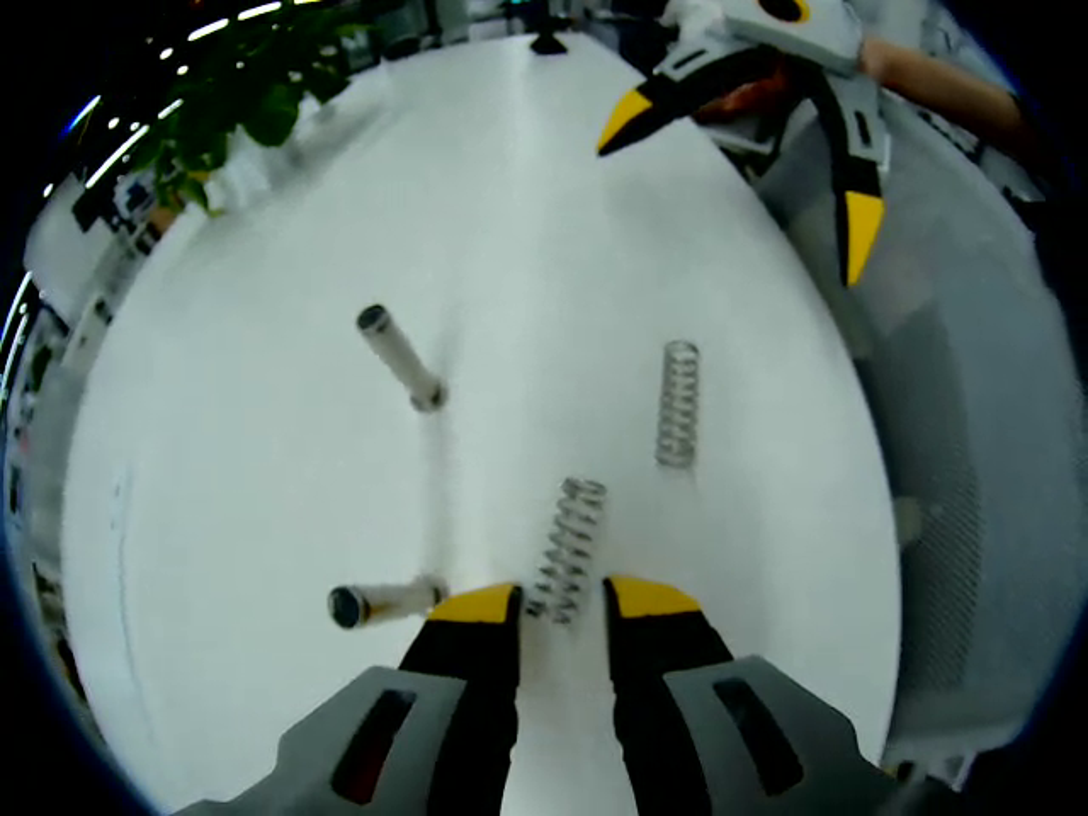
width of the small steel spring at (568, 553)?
0.6 in.
